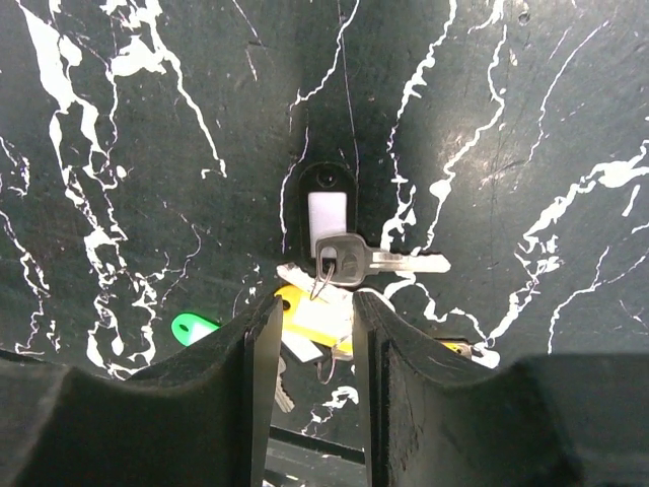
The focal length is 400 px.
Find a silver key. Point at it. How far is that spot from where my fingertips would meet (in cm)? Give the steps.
Where the fingertips would meet: at (303, 292), depth ≈ 14.9 cm
Silver key: at (359, 261), depth ≈ 15.9 cm
Ahead = object depth - fingertip depth = 15.9 - 14.9 = 1.0 cm
Right of the fingertips ≈ 2.2 cm
Down from the fingertips ≈ -1.1 cm
Total distance = sqrt(ahead^2 + right^2 + down^2) = sqrt(1.0^2 + 2.2^2 + (-1.1)^2) = 2.7 cm
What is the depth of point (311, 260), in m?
0.165
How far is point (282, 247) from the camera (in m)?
0.165
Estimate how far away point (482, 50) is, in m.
0.116
